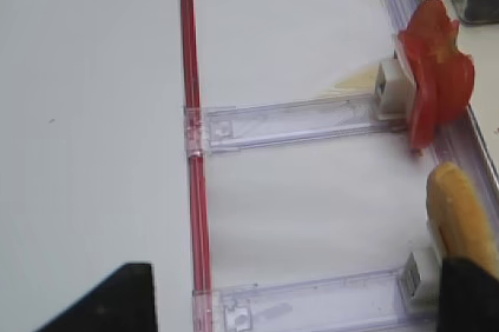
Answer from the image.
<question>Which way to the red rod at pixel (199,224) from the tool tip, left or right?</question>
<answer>left</answer>
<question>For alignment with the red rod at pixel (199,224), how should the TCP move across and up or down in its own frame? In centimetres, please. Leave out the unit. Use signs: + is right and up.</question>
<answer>-5.5, -8.6</answer>
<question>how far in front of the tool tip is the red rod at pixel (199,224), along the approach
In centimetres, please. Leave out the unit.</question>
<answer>20.6</answer>
